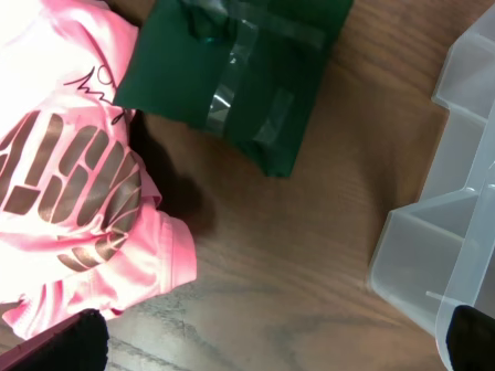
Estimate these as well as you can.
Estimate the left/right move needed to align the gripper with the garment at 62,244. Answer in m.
0.122 meters to the left.
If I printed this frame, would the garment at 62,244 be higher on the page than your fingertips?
Yes.
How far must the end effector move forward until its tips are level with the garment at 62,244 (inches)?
About 4.2 inches.
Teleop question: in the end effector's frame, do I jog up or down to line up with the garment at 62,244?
Down.
